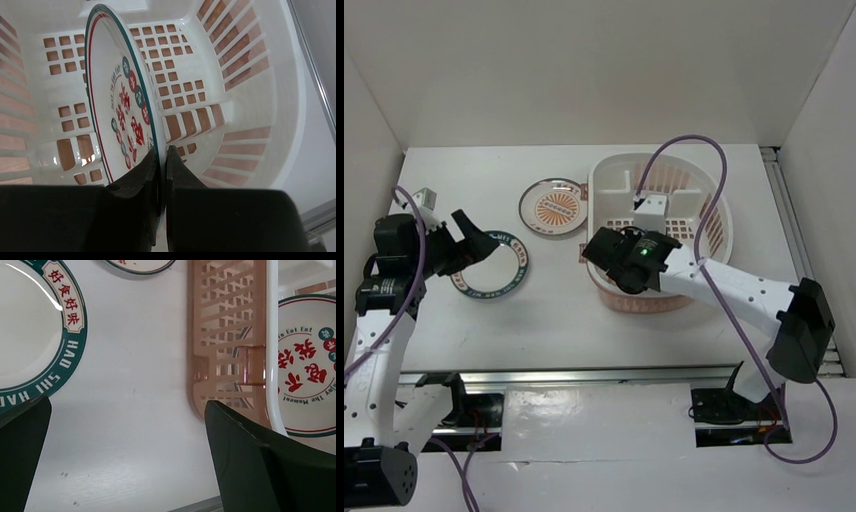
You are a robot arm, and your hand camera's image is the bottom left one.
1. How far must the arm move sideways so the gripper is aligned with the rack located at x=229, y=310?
Probably 12.4 centimeters right.
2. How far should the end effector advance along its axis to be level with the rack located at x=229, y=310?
21.9 centimeters ahead.
